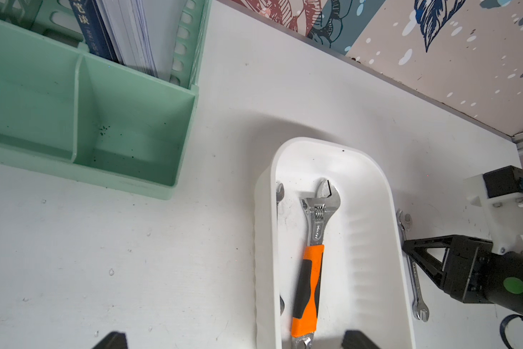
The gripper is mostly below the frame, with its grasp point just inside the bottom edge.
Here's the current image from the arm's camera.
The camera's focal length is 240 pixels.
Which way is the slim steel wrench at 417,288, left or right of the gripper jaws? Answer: right
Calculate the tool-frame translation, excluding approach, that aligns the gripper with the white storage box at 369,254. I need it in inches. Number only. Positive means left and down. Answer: (-6.5, 3.8)
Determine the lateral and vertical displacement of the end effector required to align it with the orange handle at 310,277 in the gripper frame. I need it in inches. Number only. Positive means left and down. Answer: (-3.5, 4.5)
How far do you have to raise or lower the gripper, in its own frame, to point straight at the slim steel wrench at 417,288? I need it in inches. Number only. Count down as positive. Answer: 7.1
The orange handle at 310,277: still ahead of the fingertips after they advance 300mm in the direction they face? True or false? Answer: false
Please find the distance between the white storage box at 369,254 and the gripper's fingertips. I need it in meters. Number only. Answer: 0.259
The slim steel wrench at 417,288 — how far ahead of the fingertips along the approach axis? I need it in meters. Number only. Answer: 0.207
